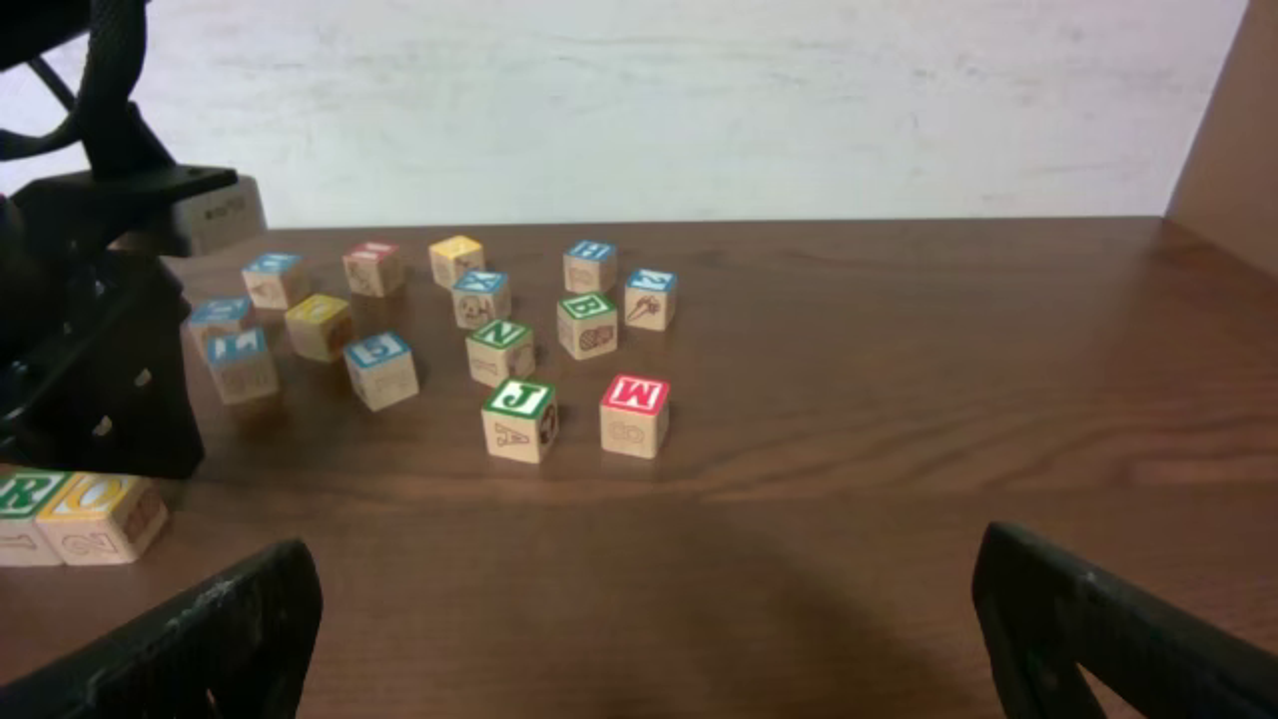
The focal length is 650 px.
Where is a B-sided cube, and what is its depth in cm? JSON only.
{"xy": [522, 410], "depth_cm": 32.7}
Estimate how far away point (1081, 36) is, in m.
0.555
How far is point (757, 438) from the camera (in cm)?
35.6
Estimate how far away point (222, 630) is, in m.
0.073
